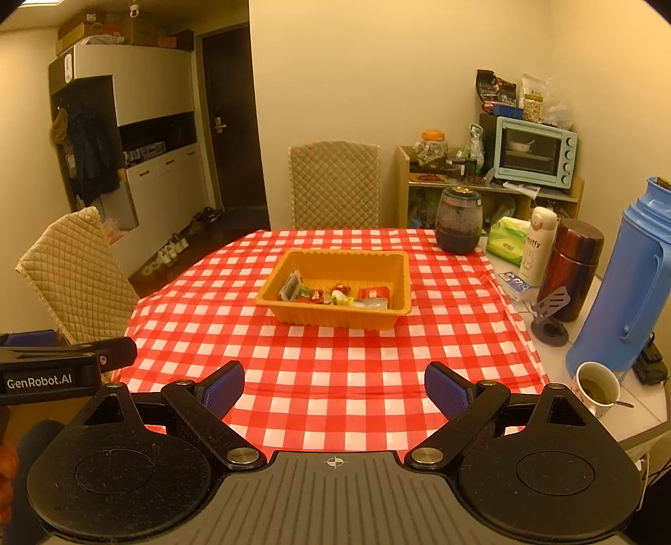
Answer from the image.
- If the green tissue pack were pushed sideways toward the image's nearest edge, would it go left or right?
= right
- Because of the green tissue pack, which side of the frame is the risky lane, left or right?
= right
